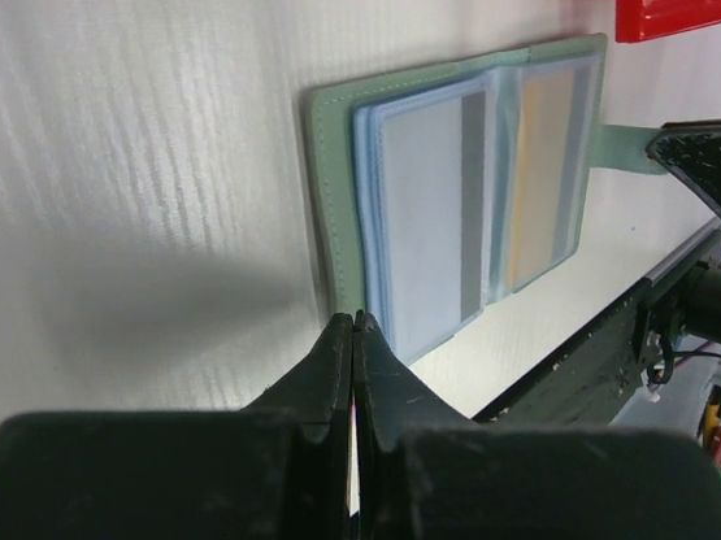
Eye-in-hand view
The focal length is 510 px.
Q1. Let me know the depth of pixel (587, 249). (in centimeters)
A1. Maybe 29.5 cm.

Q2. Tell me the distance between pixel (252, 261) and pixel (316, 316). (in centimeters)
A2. About 3.2 cm apart.

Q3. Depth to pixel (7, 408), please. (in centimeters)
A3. I'd estimate 10.2 cm.

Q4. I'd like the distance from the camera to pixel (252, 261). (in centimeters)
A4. I'd estimate 13.4 cm.

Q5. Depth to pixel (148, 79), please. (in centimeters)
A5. The depth is 10.2 cm.

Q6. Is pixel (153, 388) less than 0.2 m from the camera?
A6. yes

